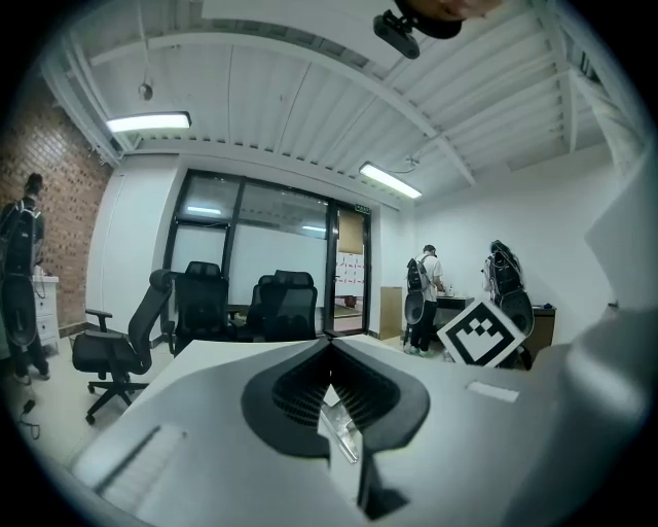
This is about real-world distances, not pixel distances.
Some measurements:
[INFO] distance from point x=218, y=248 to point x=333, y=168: 2.19 m
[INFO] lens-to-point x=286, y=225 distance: 2.45 m
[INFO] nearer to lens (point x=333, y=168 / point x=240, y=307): point x=240, y=307
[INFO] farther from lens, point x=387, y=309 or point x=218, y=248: point x=387, y=309
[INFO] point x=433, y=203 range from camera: 2.68 m
